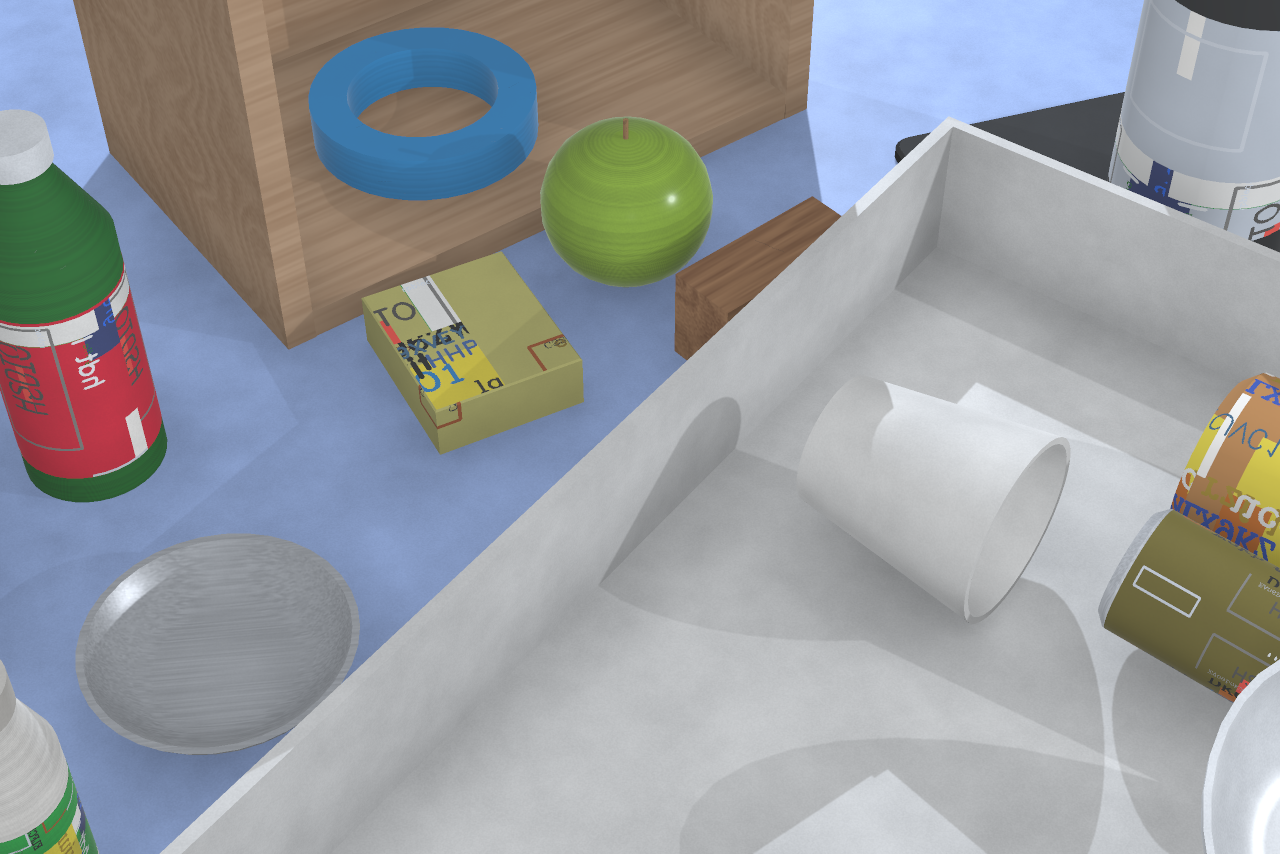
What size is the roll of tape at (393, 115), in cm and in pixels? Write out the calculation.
Physical size ≈ 11.1 cm
Endpoints: (312, 123), (536, 103)
Apparent size = √((536 − 312)² + (123 − 103)²) = 225 px
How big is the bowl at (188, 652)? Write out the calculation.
Physical size ≈ 10.9 cm
Endpoints: (79, 685), (355, 603)
Apparent size = √((355 − 79)² + (685 − 603)²) = 288 px
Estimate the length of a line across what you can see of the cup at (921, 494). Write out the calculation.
Physical size ≈ 6.8 cm
Endpoints: (888, 562), (965, 407)
Apparent size = √((965 − 888)² + (562 − 407)²) = 173 px
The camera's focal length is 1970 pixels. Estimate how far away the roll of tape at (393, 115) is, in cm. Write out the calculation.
Depth = focal length × physical size ÷ apparent size = 1970 × 11.1 ÷ 225 = 97.2 cm
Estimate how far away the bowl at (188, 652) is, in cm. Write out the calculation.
Depth = focal length × physical size ÷ apparent size = 1970 × 10.9 ÷ 288 = 74.6 cm
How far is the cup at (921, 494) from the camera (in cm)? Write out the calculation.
Depth = focal length × physical size ÷ apparent size = 1970 × 6.8 ÷ 173 = 77.4 cm
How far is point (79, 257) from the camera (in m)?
0.768
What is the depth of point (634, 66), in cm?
104.8
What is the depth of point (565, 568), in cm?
77.7
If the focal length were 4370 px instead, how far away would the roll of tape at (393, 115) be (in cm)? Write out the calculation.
Depth = focal length × physical size ÷ apparent size = 4370 × 11.1 ÷ 225 = 215.6 cm
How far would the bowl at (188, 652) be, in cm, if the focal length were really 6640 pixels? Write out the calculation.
Depth = focal length × physical size ÷ apparent size = 6640 × 10.9 ÷ 288 = 251.3 cm
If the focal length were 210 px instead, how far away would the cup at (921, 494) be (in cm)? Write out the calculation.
Depth = focal length × physical size ÷ apparent size = 210 × 6.8 ÷ 173 = 8.3 cm
